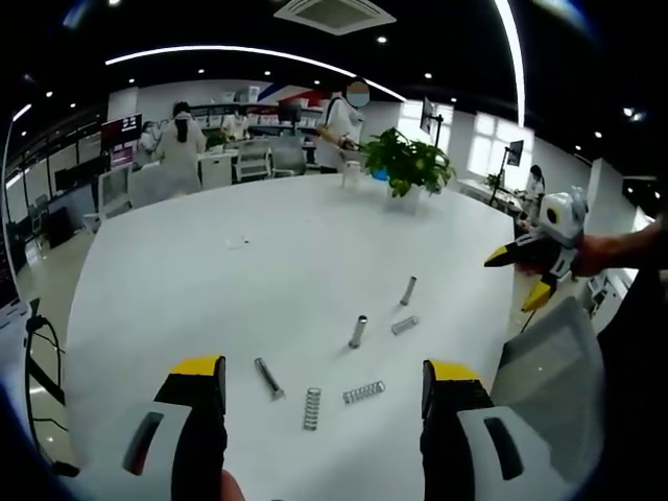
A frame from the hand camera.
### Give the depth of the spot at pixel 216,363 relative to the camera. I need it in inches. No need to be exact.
That's 3 in.

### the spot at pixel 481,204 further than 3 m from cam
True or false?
False.

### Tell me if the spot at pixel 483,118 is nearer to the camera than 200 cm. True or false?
False.

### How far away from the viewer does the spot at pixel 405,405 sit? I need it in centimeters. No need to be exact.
About 22 cm from the camera.

